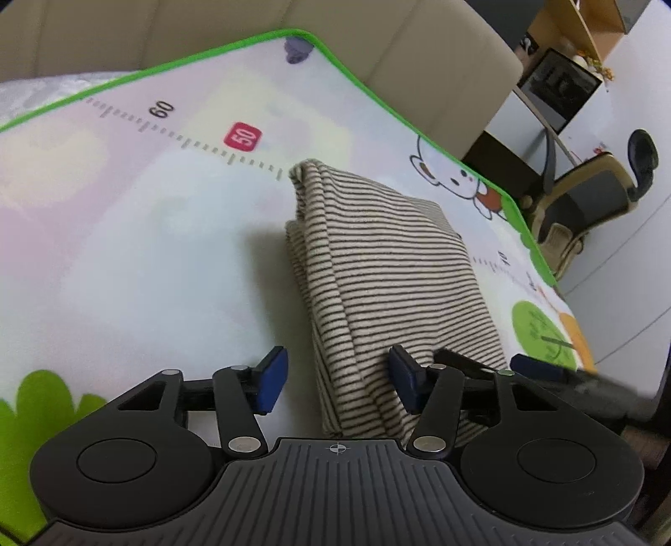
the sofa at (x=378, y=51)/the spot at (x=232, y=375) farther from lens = The sofa at (x=378, y=51).
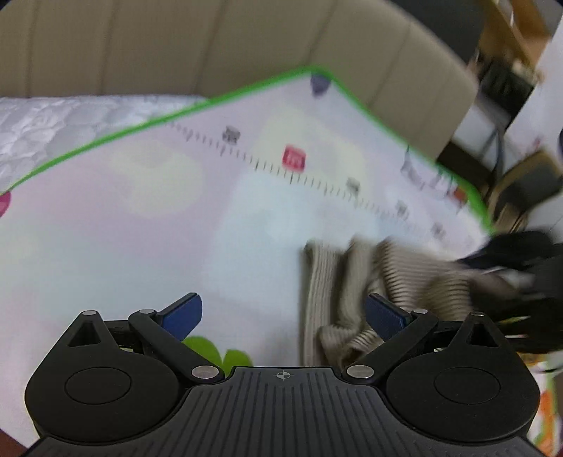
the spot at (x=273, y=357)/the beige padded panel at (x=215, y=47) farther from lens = The beige padded panel at (x=215, y=47).
